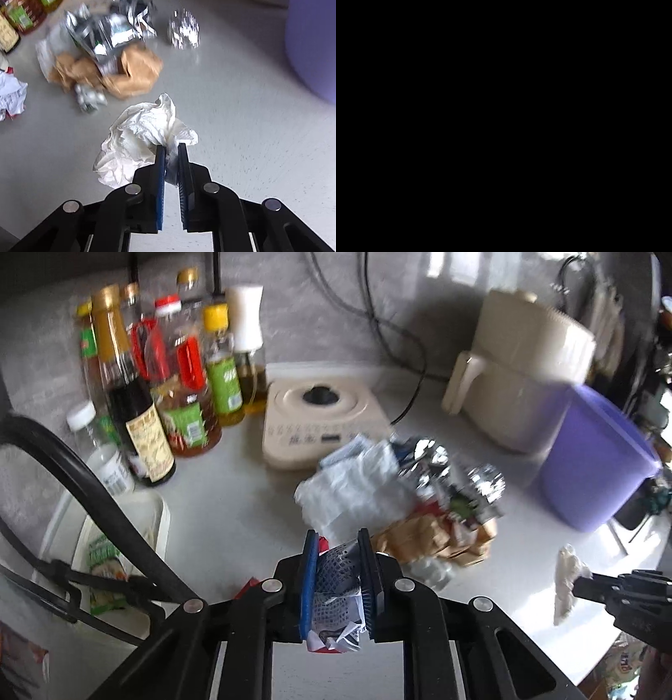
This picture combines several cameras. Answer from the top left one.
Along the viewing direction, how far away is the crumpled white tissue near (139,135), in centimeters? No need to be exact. 13 centimeters.
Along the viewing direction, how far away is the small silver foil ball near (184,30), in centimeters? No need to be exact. 23 centimeters.
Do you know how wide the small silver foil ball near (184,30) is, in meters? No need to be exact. 0.04 meters.
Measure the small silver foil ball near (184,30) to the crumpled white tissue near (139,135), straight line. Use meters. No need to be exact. 0.15 meters.
